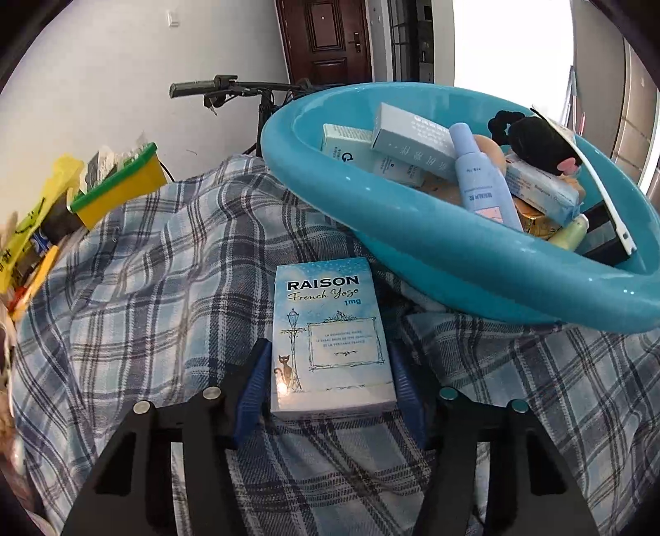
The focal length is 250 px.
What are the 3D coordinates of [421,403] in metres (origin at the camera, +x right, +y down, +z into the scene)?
(0.030, 0.040, 0.071)

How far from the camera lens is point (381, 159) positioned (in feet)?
0.492

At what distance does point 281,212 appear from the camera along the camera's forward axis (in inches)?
7.12

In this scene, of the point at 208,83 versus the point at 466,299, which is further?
the point at 208,83

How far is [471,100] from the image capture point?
228mm

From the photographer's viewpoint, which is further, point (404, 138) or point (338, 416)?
point (404, 138)

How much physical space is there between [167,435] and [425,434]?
81mm

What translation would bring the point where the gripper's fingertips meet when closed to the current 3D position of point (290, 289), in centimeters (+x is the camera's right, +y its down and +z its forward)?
(-2.1, -2.9, 0.3)

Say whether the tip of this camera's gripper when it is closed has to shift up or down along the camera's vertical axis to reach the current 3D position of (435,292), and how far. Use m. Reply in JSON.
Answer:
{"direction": "up", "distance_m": 0.027}

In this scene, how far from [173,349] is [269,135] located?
0.142 metres

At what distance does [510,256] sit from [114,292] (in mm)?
286

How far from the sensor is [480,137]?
13.7 cm

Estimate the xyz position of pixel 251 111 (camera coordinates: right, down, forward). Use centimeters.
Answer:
(-59.4, -126.9, 156.2)

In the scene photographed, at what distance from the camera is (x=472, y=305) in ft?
0.376

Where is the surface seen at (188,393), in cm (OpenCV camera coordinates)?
(-7.0, 5.7, 10.2)

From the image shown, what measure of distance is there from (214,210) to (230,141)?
1.371 meters

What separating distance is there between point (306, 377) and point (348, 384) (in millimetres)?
19

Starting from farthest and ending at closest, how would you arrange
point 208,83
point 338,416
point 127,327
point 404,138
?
point 208,83
point 127,327
point 404,138
point 338,416

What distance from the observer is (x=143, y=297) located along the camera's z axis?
168 mm

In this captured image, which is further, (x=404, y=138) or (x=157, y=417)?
(x=404, y=138)

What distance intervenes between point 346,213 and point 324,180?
0.60 inches

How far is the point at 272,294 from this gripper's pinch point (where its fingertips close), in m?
0.046

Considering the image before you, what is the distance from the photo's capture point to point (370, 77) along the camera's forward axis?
2856 millimetres

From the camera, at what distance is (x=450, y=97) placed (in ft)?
0.769

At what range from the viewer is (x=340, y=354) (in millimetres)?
109

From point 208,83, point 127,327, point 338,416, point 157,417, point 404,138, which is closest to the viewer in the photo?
point 157,417

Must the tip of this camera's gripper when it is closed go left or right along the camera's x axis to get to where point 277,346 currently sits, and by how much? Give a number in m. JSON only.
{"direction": "left", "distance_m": 0.024}
